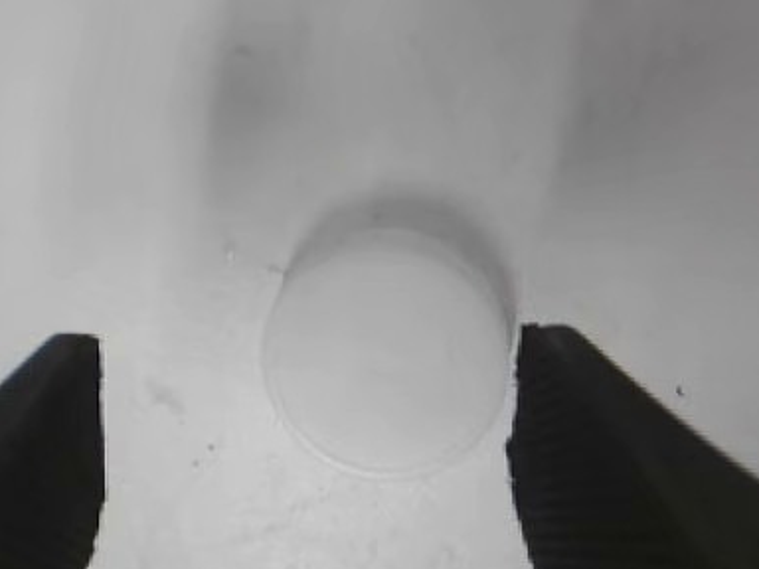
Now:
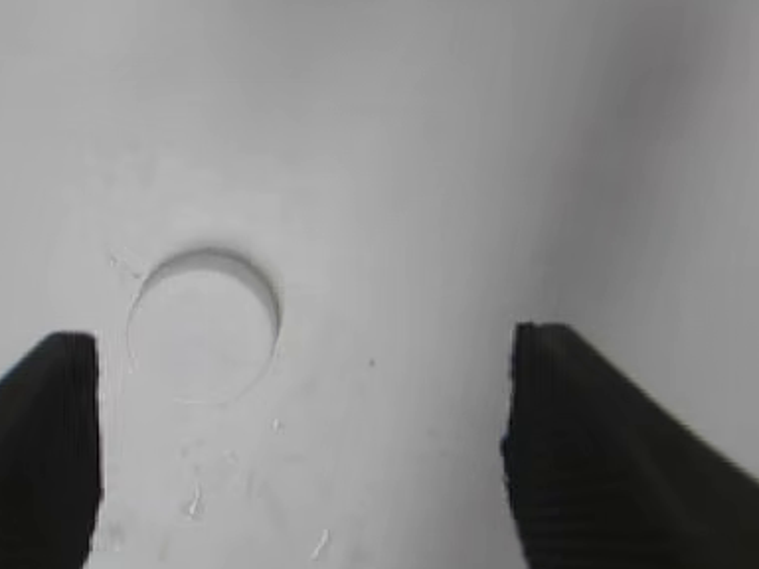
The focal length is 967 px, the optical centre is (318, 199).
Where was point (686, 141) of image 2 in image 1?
out of view
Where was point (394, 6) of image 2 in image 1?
out of view
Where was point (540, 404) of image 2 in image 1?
on the gripper
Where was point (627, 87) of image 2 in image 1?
out of view
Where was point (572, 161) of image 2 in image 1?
out of view
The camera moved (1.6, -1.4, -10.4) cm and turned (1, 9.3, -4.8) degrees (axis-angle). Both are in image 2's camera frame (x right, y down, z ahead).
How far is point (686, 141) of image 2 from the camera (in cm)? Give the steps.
Same point in image 1: out of view, so can't triangulate
Depth by eye ≈ 24.9 cm
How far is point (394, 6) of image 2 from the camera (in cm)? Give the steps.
Same point in image 1: out of view, so can't triangulate
Depth by eye ≈ 24.2 cm
